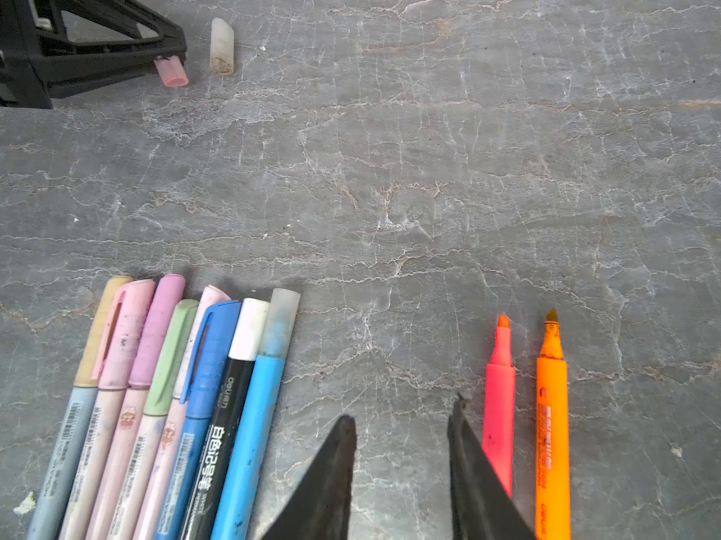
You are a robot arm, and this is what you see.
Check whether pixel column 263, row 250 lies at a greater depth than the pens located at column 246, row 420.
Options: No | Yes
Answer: Yes
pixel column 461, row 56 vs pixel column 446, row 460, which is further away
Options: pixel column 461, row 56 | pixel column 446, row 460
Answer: pixel column 461, row 56
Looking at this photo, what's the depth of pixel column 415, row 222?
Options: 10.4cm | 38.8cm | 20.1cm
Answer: 20.1cm
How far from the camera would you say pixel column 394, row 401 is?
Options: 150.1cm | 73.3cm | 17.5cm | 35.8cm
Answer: 17.5cm
